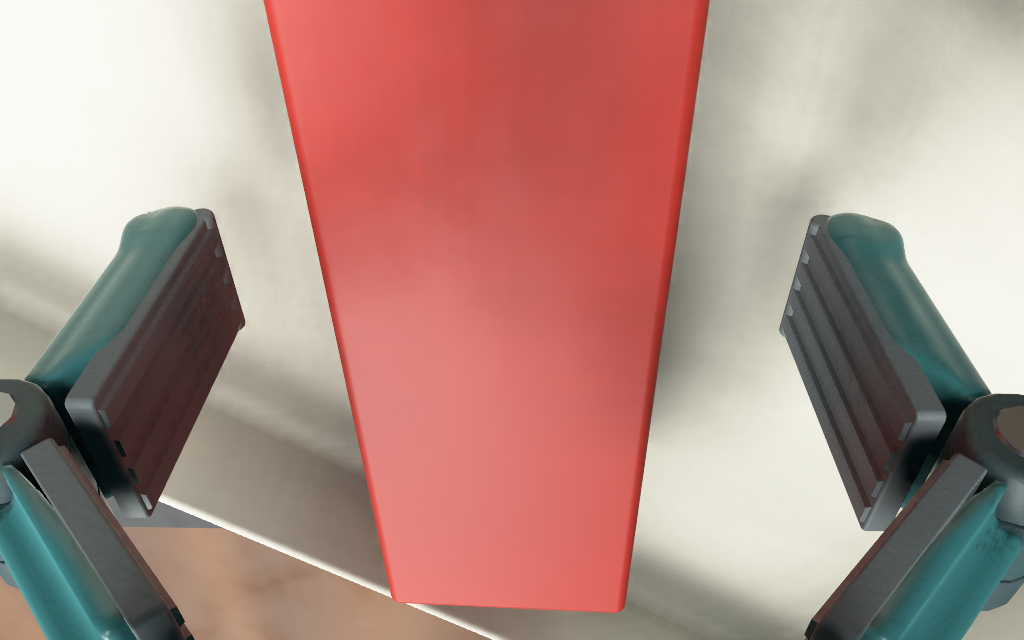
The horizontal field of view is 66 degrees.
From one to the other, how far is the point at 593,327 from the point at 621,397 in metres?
0.015

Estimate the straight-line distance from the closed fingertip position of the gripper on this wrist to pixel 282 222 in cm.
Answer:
5.5

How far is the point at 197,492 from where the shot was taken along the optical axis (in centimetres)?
17.8

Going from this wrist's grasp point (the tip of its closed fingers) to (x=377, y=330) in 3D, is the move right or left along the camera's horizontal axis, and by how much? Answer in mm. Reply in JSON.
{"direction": "left", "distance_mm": 20}

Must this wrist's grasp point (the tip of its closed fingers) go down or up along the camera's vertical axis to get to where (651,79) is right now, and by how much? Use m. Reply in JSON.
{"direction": "up", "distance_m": 0.019}

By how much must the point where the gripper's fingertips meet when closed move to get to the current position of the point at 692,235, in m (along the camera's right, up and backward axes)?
(0.037, 0.008, -0.023)

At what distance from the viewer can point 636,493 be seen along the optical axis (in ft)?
0.460

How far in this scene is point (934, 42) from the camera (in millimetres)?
131

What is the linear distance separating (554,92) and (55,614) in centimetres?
7.8

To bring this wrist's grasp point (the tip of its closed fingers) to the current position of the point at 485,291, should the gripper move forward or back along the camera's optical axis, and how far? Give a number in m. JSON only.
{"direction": "back", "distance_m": 0.024}

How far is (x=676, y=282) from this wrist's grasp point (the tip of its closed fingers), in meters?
0.046

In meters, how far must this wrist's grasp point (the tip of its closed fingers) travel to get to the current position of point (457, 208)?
0.034

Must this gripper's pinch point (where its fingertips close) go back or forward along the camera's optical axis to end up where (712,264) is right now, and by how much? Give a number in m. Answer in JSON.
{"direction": "forward", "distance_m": 0.027}

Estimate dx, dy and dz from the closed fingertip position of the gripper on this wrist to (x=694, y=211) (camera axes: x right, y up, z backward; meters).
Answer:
(0.036, 0.012, -0.019)

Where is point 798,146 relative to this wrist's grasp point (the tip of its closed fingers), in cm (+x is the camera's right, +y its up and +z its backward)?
(5.3, 2.3, -0.9)

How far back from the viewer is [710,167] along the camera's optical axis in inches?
5.86

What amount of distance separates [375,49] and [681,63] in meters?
0.035

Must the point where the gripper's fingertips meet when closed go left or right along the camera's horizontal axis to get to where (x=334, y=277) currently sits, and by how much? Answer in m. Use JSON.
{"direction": "left", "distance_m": 0.025}

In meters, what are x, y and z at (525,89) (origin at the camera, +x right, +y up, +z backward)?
(0.002, 0.027, -0.093)

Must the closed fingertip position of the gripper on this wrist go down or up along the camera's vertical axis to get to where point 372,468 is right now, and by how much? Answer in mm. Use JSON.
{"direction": "down", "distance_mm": 35}
